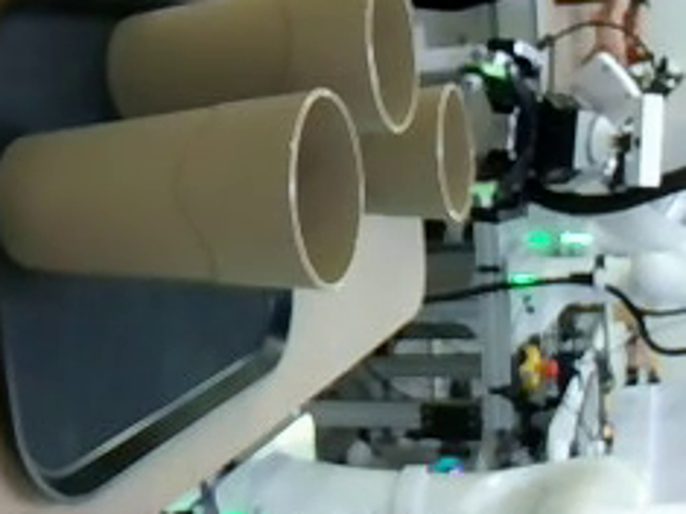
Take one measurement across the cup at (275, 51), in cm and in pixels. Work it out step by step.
Physical size ≈ 17.0 cm
Opposite edges: (109, 51), (413, 51)
Size in pixels = 413 − 109 = 304 px
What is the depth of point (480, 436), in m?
2.647
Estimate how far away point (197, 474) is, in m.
0.679
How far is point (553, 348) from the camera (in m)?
2.827
